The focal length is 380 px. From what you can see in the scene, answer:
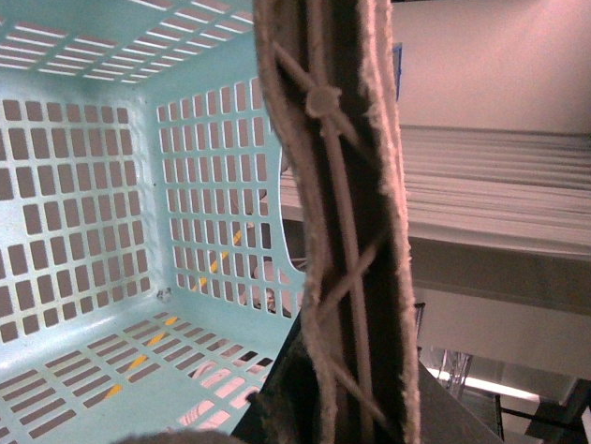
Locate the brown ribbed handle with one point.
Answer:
(339, 185)

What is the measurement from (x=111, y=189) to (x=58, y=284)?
8.6 cm

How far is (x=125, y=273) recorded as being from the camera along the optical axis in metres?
0.335

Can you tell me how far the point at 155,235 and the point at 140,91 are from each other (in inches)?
5.02

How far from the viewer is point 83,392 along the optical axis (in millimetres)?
253

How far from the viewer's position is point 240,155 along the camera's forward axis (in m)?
0.291

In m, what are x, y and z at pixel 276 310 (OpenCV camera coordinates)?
(-0.015, 0.069, 0.291)

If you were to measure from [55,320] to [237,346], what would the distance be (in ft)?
0.475

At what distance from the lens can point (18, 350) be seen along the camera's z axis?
0.898 ft

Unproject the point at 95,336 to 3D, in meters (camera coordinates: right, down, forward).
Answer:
(-0.168, 0.096, 0.310)

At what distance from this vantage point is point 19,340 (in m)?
0.274

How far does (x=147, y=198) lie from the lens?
34.0 centimetres

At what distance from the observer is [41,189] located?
0.897ft

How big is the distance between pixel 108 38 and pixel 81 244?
6.36 inches

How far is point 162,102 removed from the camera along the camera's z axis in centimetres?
31.2
